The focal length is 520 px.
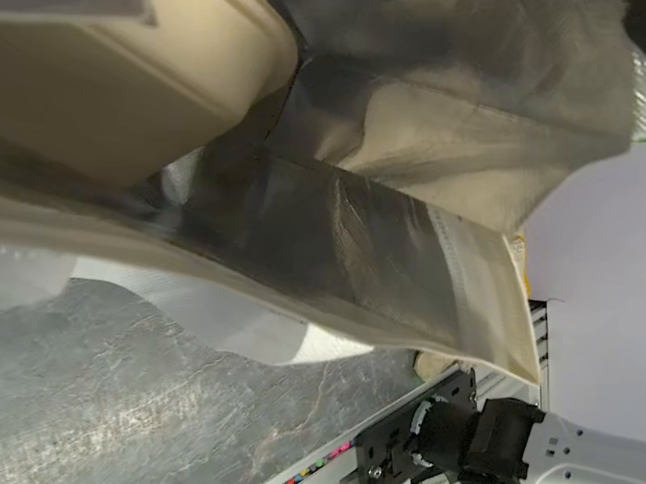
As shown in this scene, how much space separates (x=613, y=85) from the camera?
146 millimetres

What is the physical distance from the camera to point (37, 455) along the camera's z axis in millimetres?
315

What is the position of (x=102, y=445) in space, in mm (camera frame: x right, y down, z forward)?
(-131, 117, 337)

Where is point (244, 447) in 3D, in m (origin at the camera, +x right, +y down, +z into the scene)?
(-0.057, 0.148, 0.406)

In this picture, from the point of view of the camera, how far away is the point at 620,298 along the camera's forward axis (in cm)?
67.4

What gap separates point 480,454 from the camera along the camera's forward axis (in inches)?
16.79

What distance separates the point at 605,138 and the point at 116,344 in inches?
11.68

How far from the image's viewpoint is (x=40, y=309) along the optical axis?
1.027ft

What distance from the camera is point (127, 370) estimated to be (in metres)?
0.347

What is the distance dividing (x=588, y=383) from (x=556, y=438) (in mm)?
401

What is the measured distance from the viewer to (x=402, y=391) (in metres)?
0.529

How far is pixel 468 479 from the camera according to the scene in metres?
0.438

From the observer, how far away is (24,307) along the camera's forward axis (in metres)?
0.307

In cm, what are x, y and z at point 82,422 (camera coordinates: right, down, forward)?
(-13.8, 10.1, 33.0)
